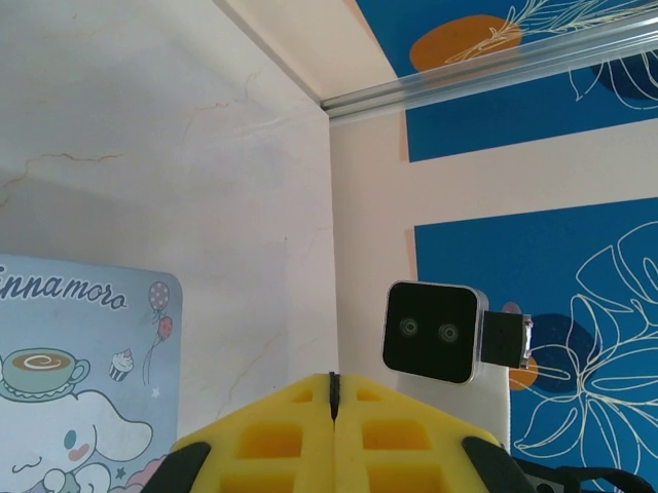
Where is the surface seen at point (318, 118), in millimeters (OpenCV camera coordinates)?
(-19, -213, 677)

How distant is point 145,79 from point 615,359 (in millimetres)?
648

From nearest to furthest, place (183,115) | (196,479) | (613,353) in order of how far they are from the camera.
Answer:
(196,479) < (183,115) < (613,353)

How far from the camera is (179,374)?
24.8 centimetres

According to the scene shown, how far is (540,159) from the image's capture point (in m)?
0.613

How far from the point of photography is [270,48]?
1.923ft

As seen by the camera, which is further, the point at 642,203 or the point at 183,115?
the point at 642,203

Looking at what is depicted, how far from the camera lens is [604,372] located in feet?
1.777

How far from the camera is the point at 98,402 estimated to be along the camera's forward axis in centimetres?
20.0

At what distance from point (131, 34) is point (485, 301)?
0.348 m

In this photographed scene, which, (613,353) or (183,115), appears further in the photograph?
(613,353)

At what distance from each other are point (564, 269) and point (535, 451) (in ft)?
0.855

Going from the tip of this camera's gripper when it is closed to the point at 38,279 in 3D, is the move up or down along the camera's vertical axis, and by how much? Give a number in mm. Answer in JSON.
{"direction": "up", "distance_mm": 20}

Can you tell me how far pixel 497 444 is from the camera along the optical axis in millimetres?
62

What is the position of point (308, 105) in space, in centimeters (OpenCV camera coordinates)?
(-3.3, -22.6, 64.7)

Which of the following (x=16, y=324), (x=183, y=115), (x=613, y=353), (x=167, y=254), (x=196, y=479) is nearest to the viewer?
(x=196, y=479)

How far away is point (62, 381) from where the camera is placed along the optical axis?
0.185 m

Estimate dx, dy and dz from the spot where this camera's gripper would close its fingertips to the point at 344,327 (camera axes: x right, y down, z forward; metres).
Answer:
(0.024, 0.102, 0.590)

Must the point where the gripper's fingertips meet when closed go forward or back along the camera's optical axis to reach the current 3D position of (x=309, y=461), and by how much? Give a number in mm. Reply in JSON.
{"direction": "back", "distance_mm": 36}

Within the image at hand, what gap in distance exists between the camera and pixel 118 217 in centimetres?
30.7

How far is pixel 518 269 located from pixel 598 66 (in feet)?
1.068

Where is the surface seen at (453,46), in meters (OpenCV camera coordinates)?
(0.189, -0.302, 0.609)

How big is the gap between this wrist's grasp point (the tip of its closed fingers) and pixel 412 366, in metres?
0.097

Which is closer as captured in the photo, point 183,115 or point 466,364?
point 466,364

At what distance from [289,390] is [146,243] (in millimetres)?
286

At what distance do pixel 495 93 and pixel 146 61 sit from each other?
0.533m

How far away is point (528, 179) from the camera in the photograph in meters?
0.616
